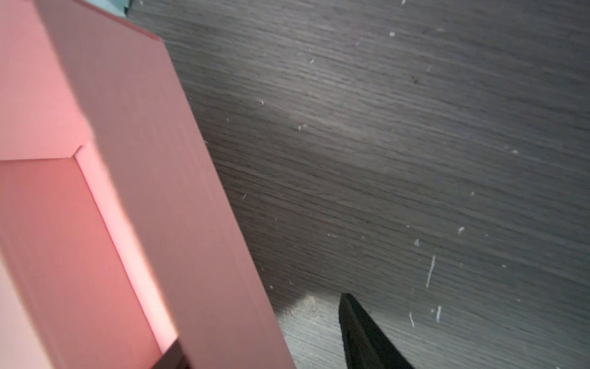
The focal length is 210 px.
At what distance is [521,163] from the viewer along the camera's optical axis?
9.8 cm

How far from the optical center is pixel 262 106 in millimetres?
111

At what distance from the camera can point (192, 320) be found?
64mm

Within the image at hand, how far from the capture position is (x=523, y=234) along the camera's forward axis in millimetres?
100

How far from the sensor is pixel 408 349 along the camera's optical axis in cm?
11.2

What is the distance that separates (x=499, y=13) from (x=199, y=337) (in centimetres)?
17.3

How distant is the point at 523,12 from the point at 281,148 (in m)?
0.122

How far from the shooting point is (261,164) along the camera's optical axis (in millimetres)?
114

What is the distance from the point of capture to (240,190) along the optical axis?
11.7 cm

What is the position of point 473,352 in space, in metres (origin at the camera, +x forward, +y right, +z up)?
(0.108, 0.100, -0.081)

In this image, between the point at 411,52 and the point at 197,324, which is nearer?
the point at 197,324

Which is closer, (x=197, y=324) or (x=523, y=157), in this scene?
(x=197, y=324)

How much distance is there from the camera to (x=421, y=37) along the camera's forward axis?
9.9 cm

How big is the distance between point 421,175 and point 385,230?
3.2 centimetres

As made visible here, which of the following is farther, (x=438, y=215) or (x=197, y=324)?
(x=438, y=215)

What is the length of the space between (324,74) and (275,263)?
99 mm

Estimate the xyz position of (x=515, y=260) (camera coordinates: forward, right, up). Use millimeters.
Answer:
(102, 116, -34)
